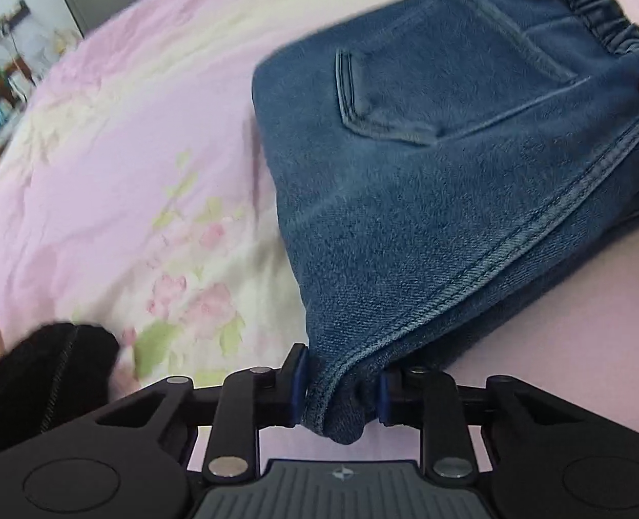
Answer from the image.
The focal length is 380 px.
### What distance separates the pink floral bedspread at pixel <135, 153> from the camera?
0.38 m

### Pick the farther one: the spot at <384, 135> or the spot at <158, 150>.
the spot at <158, 150>

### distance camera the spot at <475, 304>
0.12 m

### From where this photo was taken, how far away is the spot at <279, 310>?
0.21 m

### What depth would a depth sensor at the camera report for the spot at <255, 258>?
0.24 m

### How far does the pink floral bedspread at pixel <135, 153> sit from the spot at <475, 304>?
0.39 m

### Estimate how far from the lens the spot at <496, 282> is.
0.13 m

